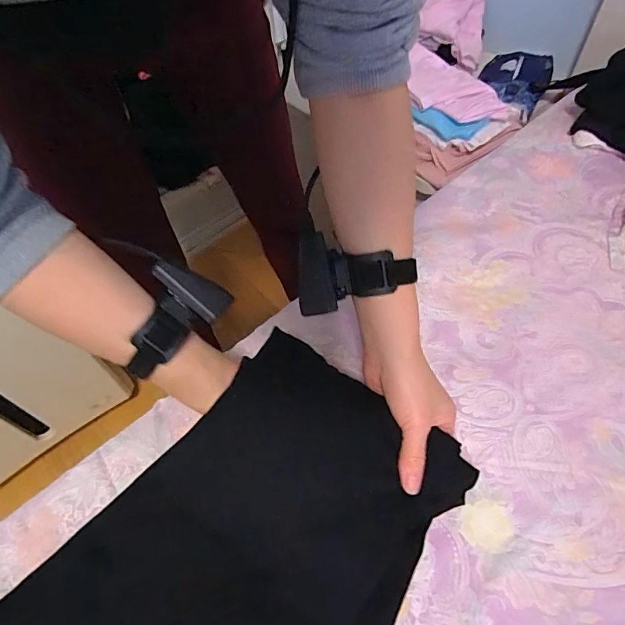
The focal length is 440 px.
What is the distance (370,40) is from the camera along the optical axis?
0.945 feet

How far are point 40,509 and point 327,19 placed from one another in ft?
1.553

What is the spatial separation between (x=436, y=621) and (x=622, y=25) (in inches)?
40.11

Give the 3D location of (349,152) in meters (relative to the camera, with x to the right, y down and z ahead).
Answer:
(0.029, -0.125, 0.350)

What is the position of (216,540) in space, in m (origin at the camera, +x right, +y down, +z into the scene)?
(-0.084, 0.201, 0.386)

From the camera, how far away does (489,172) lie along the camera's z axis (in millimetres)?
640

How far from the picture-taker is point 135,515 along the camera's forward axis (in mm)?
392

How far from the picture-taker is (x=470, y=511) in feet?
1.267

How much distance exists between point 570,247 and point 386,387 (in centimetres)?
33.1

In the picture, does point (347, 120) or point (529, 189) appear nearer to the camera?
point (347, 120)

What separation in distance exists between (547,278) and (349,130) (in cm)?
32.0

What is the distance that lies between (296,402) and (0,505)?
0.881m

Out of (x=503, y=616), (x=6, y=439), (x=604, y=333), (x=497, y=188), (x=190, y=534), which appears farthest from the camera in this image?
(x=6, y=439)

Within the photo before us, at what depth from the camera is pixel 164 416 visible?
462 mm

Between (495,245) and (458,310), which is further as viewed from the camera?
(495,245)

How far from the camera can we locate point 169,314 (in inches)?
14.96

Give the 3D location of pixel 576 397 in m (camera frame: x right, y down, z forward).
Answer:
(0.265, 0.086, 0.434)

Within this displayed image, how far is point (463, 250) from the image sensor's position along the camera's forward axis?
55.2cm

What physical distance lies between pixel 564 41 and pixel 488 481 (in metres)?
0.840

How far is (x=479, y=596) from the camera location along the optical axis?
0.347m

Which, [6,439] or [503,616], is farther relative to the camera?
[6,439]

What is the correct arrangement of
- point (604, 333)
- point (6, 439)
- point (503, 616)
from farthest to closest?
point (6, 439)
point (604, 333)
point (503, 616)

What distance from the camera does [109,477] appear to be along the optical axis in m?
0.428
